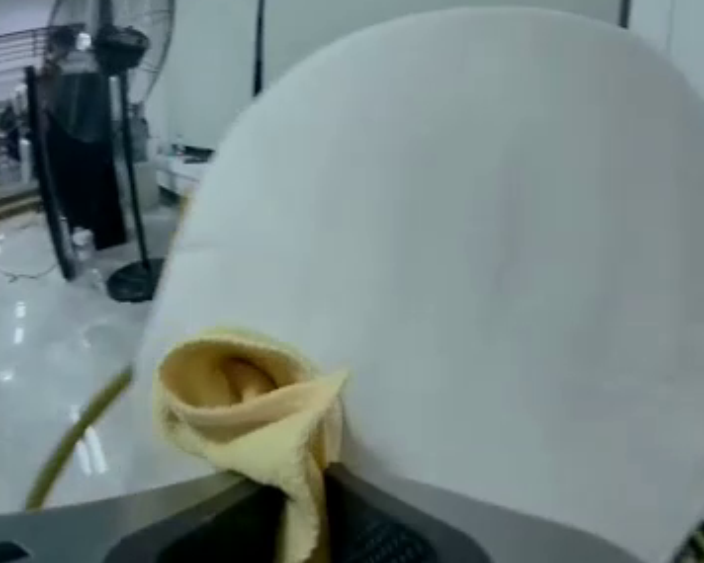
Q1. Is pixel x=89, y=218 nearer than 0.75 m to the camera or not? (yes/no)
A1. no

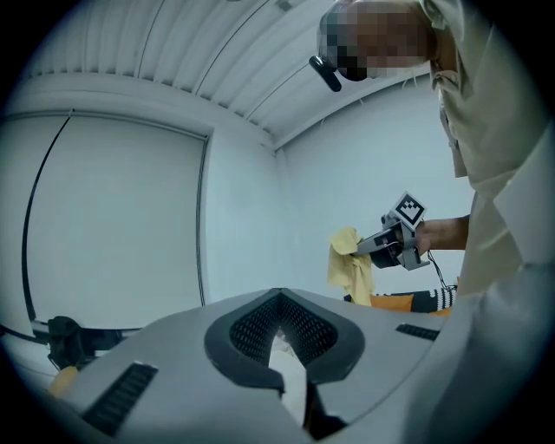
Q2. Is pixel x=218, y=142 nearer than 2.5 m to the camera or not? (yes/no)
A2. yes

